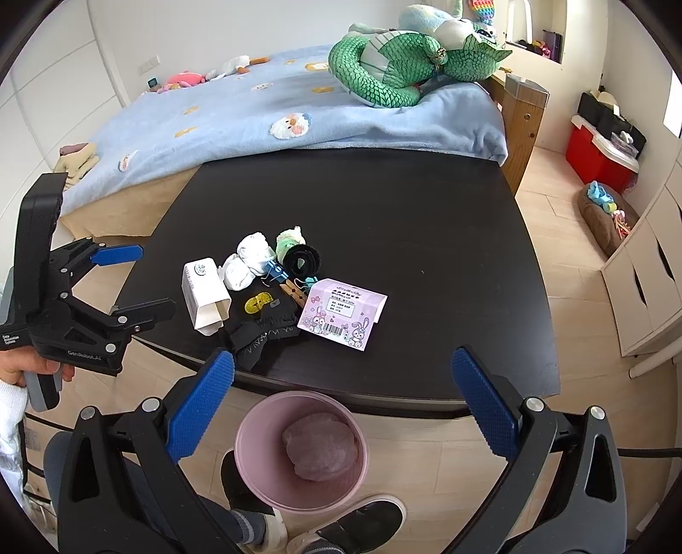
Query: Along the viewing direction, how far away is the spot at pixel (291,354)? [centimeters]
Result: 23.7 cm
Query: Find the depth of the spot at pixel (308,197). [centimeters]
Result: 36.0 cm
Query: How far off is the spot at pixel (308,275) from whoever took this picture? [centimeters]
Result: 26.5 cm
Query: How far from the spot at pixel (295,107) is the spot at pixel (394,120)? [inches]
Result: 9.3 in
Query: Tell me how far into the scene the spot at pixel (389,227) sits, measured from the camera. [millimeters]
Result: 311 mm
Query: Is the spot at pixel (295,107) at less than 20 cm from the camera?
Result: no
